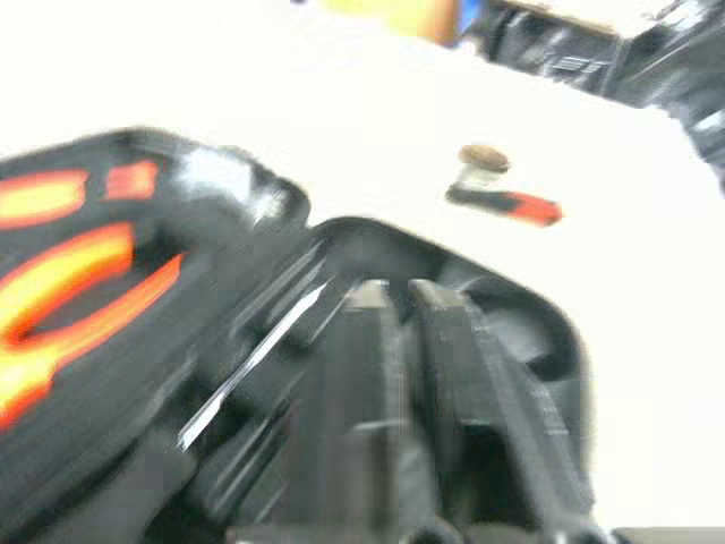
Which sits closer to the camera, the point at (54, 271) or the point at (681, 444), in this frame?
=> The point at (54, 271)
Compare the depth of the point at (355, 209) and the point at (380, 254); which is closer to the camera?
=> The point at (380, 254)
Depth to the point at (107, 435), please. I need it in cm.
=> Around 12.8 centimeters
Of the point at (267, 363) and the point at (363, 117), which one is farther from the camera?
=> The point at (363, 117)
